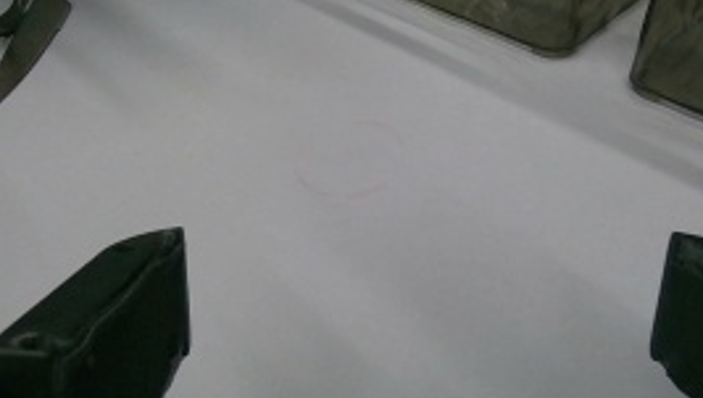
the fork at column 3, row 25 depth value (centimeters)	30.4
the spot at pixel column 235, row 6 farther than the spot at pixel column 233, row 270 by (centimeters)	11.8
the spot at pixel column 243, row 383 distance from viewpoint (centimeters)	14.8
the spot at pixel column 570, row 59 camera range (centimeters)	22.6
closer to viewer the spot at pixel column 243, row 275 vs the spot at pixel column 454, row 46	spot at pixel column 243, row 275
